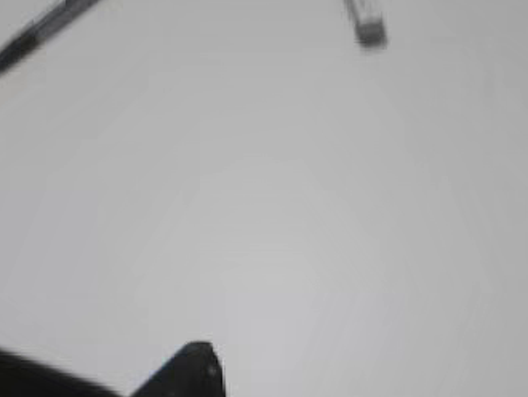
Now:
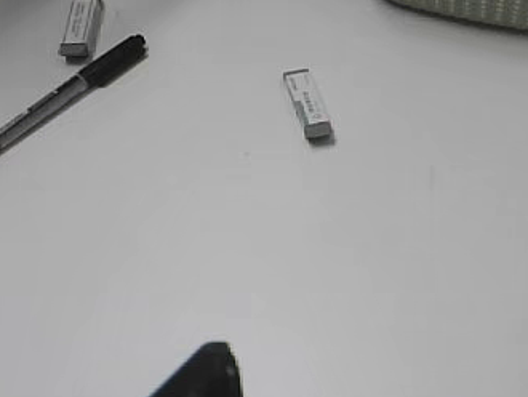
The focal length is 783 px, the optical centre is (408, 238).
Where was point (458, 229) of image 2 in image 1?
[518, 142]
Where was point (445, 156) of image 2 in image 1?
[507, 58]
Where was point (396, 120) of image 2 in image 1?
[454, 17]
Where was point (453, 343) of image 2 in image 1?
[509, 265]
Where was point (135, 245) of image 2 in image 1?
[179, 150]
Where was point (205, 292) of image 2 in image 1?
[253, 202]
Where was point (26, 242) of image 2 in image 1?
[68, 143]
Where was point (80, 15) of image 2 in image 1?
out of view
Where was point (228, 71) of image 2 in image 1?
out of view
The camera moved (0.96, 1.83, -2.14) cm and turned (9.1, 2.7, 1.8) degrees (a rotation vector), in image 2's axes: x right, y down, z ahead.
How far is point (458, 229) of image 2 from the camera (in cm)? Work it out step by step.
Match in image 1: (518, 142)
Lens distortion: small
With the camera's turn undone = (518, 142) rotated by (-9.1, -2.7, -1.8) degrees = (479, 264)
Shift in y = 264 - 229 = 35 px
Pixels from centre = 264 - 238 = 26 px
Depth = (focal length * move down - pixels from centre * move ahead) / shift = (783 * 1.83 - 26 * (-2.14)) / 35 = (1432.89 - (-55.64)) / 35 = 1488.53 / 35 = 42.5 cm
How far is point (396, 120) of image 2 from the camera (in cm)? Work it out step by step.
Match in image 1: (454, 17)
Lens distortion: small
With the camera's turn undone = (454, 17) rotated by (-9.1, -2.7, -1.8) degrees = (411, 146)
Shift in y = 146 - 120 = 26 px
Pixels from centre = 146 - 238 = -92 px
Depth = (focal length * move down - pixels from centre * move ahead) / shift = (783 * 1.83 - (-92) * (-2.14)) / 26 = (1432.89 - 196.88) / 26 = 1236.01 / 26 = 47.5 cm
